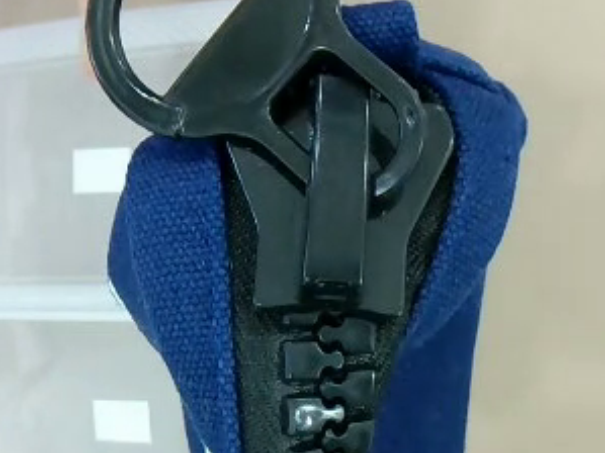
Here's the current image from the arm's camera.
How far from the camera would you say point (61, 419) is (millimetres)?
586
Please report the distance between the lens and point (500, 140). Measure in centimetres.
10.6
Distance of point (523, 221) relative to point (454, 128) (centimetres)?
44.8
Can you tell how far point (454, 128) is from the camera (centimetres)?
10.3
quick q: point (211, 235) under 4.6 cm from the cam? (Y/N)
N
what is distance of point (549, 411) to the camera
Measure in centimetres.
52.7
